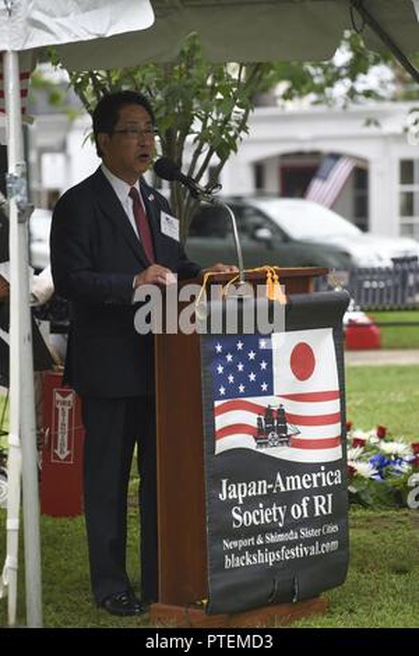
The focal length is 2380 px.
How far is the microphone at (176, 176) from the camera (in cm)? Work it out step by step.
Opposite edges: (154, 163), (204, 190)
True size across the line of sight ≈ 23.0 cm
Size in the image = √((204 - 154)² + (190 - 163)²) = 57 px
Distance from the camera = focal length · true size / size in the image = 2380 · 23.0 / 57 = 960.4 cm
